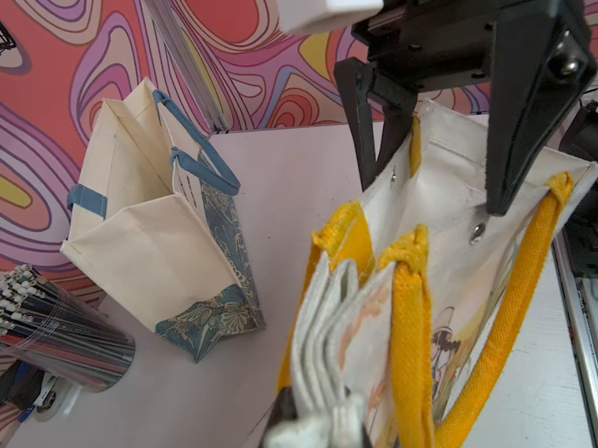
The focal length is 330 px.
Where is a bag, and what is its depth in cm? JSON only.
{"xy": [155, 237], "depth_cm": 34.2}
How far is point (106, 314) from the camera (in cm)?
56.7
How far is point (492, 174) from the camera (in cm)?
14.7
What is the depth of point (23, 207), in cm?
51.7
